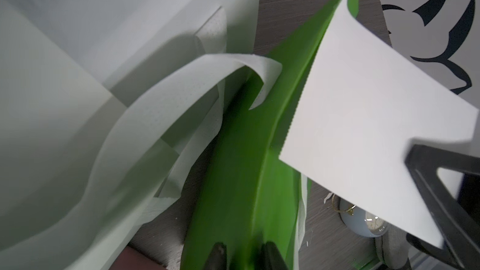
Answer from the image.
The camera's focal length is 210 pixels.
### How far to the side of the end effector does the small round clock lie, in centimetres?
20.9 cm right

### how much further does the gripper need to advance to be level with the small round clock
I need it in centimetres.
19.5 cm

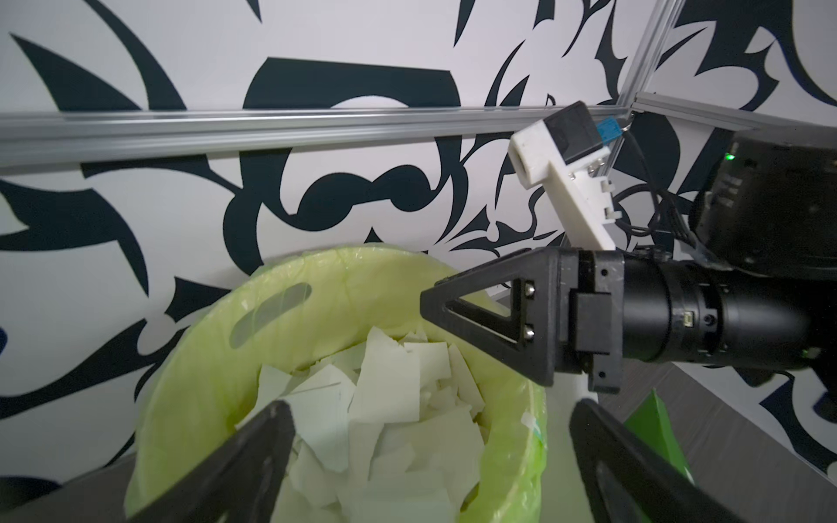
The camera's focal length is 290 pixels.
### How far to the side of the end effector does the white scrap seen at (469, 393) lie, in centimetres?
4.6 cm right

### how much further does the gripper need to advance to be level with the white scrap seen at (469, 393)
I need it in centimetres.
15.3 cm

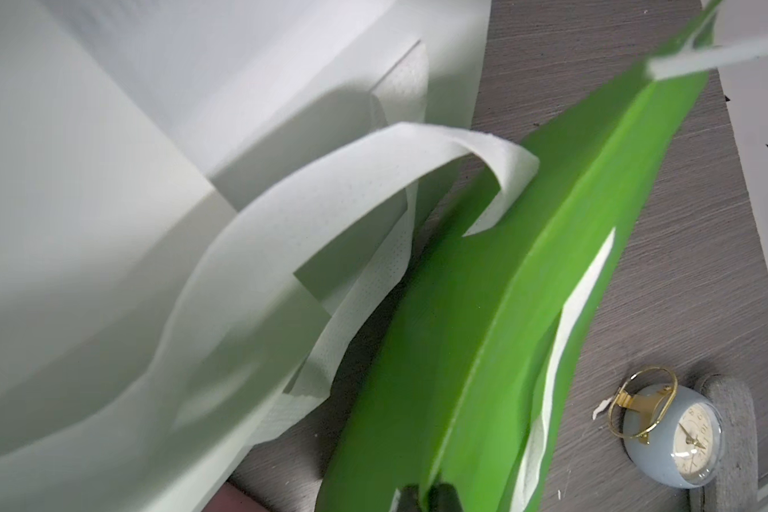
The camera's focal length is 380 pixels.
### How far to the side of the end effector does the small round clock lie, in centimetres?
22.1 cm right

### how much further does the gripper need to advance to be level with the small round clock
I need it in centimetres.
19.1 cm

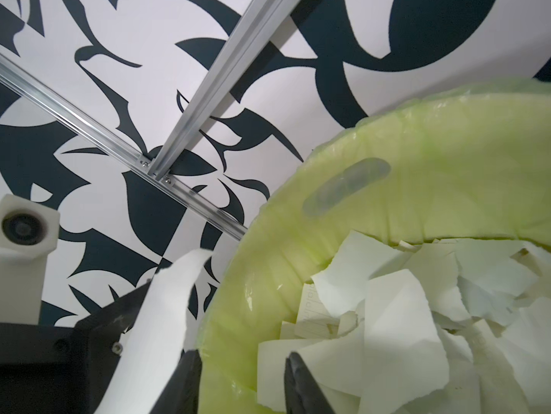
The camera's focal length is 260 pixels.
### How far to the side of the end effector does the white paper sheet seen at (363, 255) lie, in centimetres?
11.2 cm right

### how much further does the gripper need to advance to be level with the white paper sheet seen at (363, 255)
I need it in centimetres.
15.0 cm

